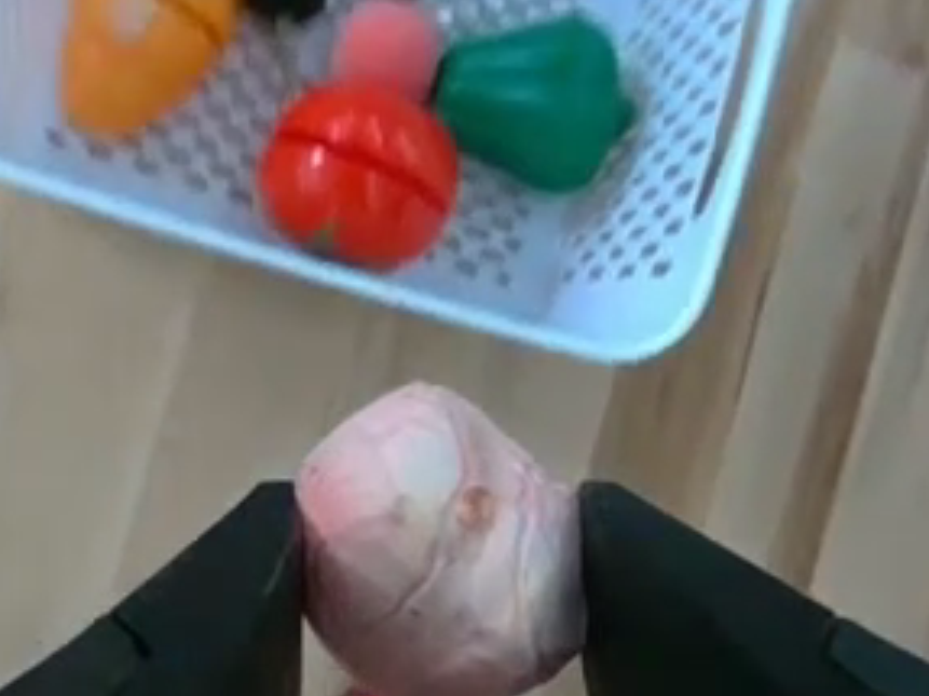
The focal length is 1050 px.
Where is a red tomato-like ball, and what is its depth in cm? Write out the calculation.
Pixel: (360, 176)
Opposite edges: (272, 132), (451, 208)
Apparent span = sqrt((451 - 272)^2 + (208 - 132)^2) = 194 px
Actual span ≈ 5.1 cm
Distance = focal length * actual span / apparent span = 1050 * 5.1 / 194 = 27.6 cm
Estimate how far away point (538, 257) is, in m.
0.328
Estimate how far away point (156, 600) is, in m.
0.077
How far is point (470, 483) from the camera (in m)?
0.097
